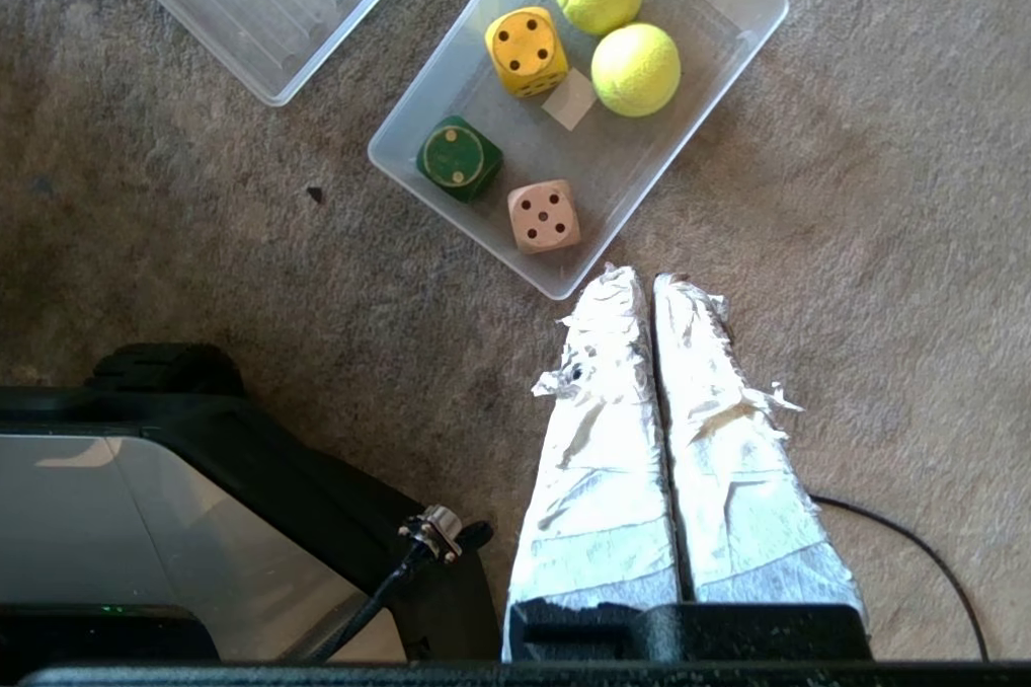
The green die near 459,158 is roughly 56mm across.
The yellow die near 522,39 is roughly 52mm across.
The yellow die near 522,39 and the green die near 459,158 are 99mm apart.
